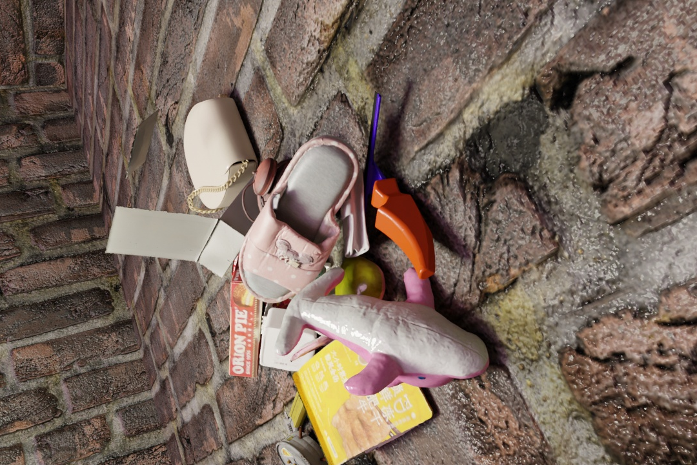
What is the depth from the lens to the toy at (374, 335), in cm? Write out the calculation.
Edges: (275, 346), (486, 346)
Actual size parallel to the image plane ≈ 26.4 cm
Apparent size = 486 - 275 = 211 px
Focal length ≈ 590 px
Depth = focal length * actual size / apparent size = 590 * 26.4 / 211 = 73.8 cm
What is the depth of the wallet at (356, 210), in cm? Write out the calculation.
Edges: (357, 176), (364, 253)
Actual size parallel to the image plane ≈ 10.7 cm
Apparent size = sqrt((364 - 357)^2 + (253 - 176)^2) = 77 px
Depth = focal length * actual size / apparent size = 590 * 10.7 / 77 = 82.0 cm
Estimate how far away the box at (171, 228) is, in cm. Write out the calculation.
Edges: (115, 209), (245, 238)
Actual size parallel to the image plane ≈ 22.4 cm
Apparent size = sqrt((245 - 115)^2 + (238 - 209)^2) = 133 px
Depth = focal length * actual size / apparent size = 590 * 22.4 / 133 = 99.4 cm
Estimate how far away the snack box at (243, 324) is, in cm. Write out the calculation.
Edges: (237, 256), (233, 376)
Actual size parallel to the image plane ≈ 23.0 cm
Apparent size = sqrt((237 - 233)^2 + (376 - 256)^2) = 120 px
Depth = focal length * actual size / apparent size = 590 * 23.0 / 120 = 113.1 cm
